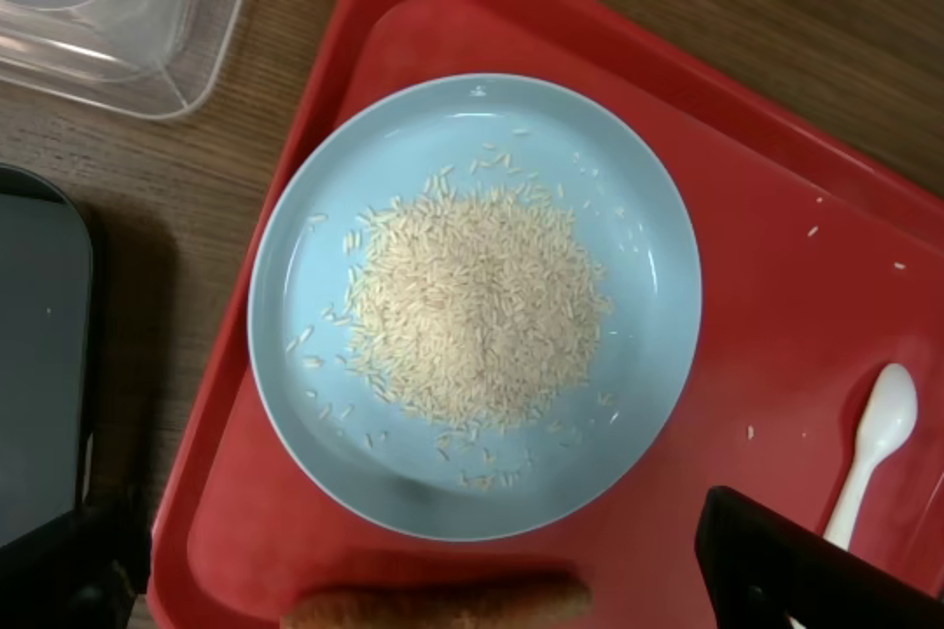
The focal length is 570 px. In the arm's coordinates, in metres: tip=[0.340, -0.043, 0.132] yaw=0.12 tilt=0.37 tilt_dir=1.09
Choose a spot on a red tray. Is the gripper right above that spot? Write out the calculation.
Red tray: at (817, 313)
Spot straight below the gripper: (350, 351)
Gap right in the image ≈ 0.230 m
Gap up in the image ≈ 0.009 m
Image right, in the arm's axes = (cos(yaw), sin(yaw)) = (cos(0.12), sin(0.12)) = (0.993, 0.120)
Image up, in the arm's axes = (-sin(yaw), cos(yaw)) = (-0.120, 0.993)
Move = gap right × image right + gap up × image up = 0.230 × (0.993, 0.120) + 0.009 × (-0.120, 0.993) = (0.227, 0.037) m
New position = tip + move = (0.340, -0.043) + (0.227, 0.037) = (0.567, -0.006) m
Distance to move = √(0.227² + 0.037²) = 0.230 m
Lined up (within 0.02 m)? 0.230 ≥ 0.02, so no
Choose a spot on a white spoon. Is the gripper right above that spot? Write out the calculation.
White spoon: at (887, 425)
Spot straight below the gripper: (350, 351)
Gap right in the image ≈ 0.276 m
Gap up in the image ≈ -0.050 m
Image right, in the arm's axes = (cos(yaw), sin(yaw)) = (cos(0.12), sin(0.12)) = (0.993, 0.120)
Image up, in the arm's axes = (-sin(yaw), cos(yaw)) = (-0.120, 0.993)
Move = gap right × image right + gap up × image up = 0.276 × (0.993, 0.120) + (-0.050) × (-0.120, 0.993) = (0.280, -0.017) m
New position = tip + move = (0.340, -0.043) + (0.280, -0.017) = (0.620, -0.060) m
Distance to move = √(0.280² + (-0.017)²) = 0.281 m
Lined up (within 0.02 m)? 0.281 ≥ 0.02, so no
